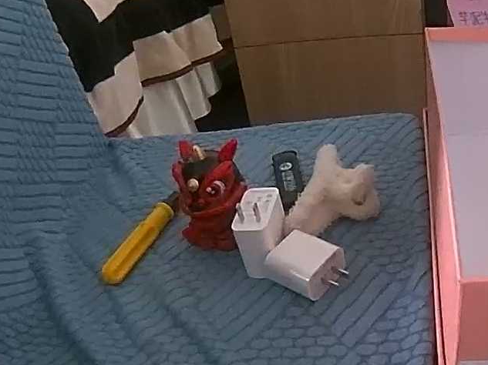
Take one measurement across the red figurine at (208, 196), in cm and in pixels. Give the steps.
True size: about 5.3 cm
Edges: (177, 197), (243, 195)
Size in pixels = sqrt((243 - 177)^2 + (197 - 195)^2) = 66 px
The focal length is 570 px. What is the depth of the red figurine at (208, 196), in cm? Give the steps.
Depth = focal length * true size / size in pixels = 570 * 5.3 / 66 = 45.8 cm
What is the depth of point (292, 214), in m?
0.46
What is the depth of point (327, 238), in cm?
47.9
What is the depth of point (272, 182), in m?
0.55
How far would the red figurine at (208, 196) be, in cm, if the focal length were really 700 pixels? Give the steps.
Depth = focal length * true size / size in pixels = 700 * 5.3 / 66 = 56.2 cm
